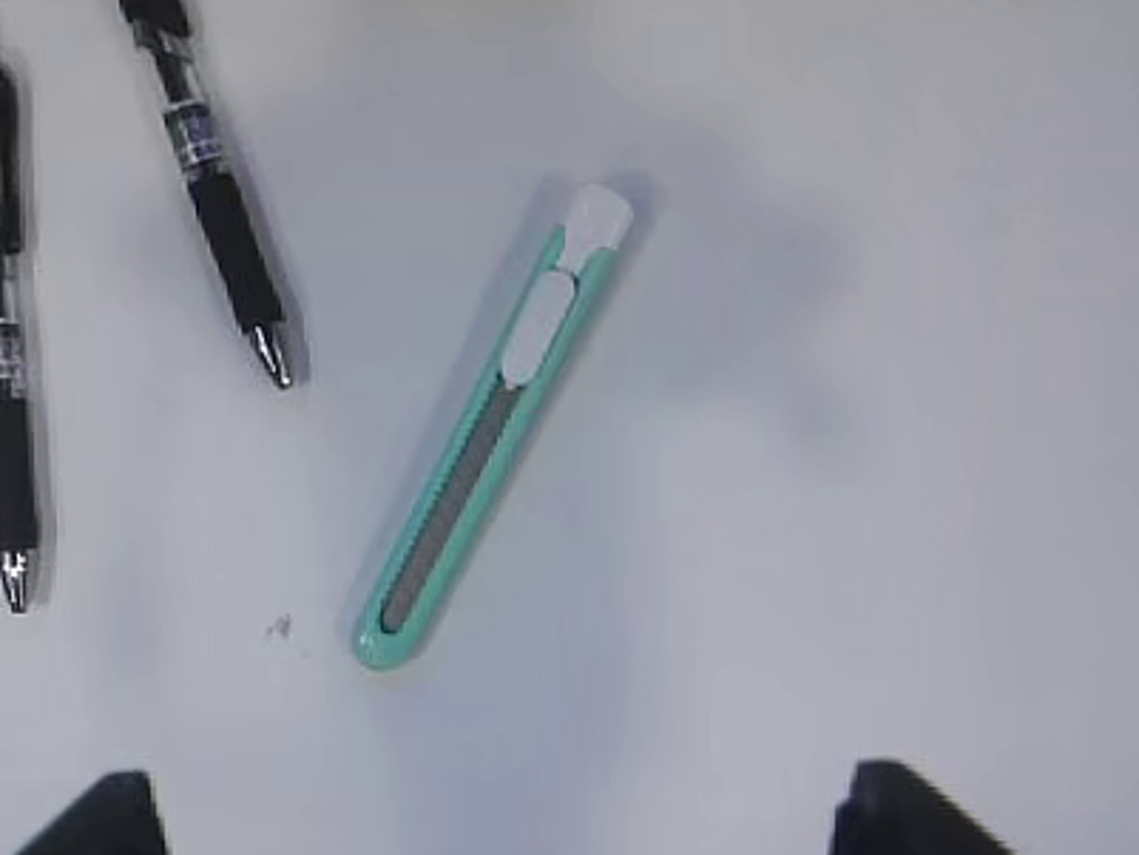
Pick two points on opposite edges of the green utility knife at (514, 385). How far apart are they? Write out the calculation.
Real size ≈ 12.7 cm
Endpoints: (375, 666), (612, 191)
Size in the image = sqrt((612 - 375)^2 + (666 - 191)^2) = 531 px
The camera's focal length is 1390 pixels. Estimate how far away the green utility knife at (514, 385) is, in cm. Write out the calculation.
Depth = focal length * real size / size in the image = 1390 * 12.7 / 531 = 33.2 cm
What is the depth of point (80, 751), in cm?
36.0
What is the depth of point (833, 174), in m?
0.328
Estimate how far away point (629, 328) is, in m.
0.336
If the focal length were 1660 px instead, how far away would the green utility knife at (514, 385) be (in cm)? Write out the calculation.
Depth = focal length * real size / size in the image = 1660 * 12.7 / 531 = 39.7 cm
